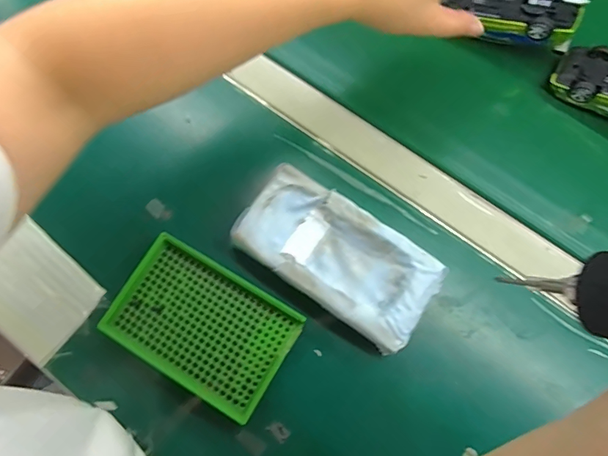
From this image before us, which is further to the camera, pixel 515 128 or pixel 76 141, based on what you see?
pixel 515 128

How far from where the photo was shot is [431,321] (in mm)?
362

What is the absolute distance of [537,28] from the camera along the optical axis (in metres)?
0.391

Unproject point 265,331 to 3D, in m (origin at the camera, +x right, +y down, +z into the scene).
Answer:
(-0.031, 0.083, 0.343)

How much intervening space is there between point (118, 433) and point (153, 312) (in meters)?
0.090

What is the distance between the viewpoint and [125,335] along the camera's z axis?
337 millimetres

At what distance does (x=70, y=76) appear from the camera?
0.251 m

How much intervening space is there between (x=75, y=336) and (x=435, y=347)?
0.976 ft

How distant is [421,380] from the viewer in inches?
13.72

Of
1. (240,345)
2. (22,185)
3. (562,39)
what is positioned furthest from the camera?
(562,39)

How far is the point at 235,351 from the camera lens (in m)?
0.337

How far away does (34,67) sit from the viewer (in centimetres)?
23.8

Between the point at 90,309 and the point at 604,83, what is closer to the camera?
the point at 90,309

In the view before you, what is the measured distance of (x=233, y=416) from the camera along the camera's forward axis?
320 mm

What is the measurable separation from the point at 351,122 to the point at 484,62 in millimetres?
149

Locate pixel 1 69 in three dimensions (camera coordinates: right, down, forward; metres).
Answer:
(-0.168, -0.088, 0.229)

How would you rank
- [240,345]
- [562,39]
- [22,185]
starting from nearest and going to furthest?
[22,185], [240,345], [562,39]

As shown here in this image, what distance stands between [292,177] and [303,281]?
0.285 feet

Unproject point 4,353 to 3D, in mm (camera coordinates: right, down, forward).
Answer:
(-426, 179, 591)

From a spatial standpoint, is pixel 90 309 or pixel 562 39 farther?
pixel 562 39

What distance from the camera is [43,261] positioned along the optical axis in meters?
0.347

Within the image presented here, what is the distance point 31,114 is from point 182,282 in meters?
0.165

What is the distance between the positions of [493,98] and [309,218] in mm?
226
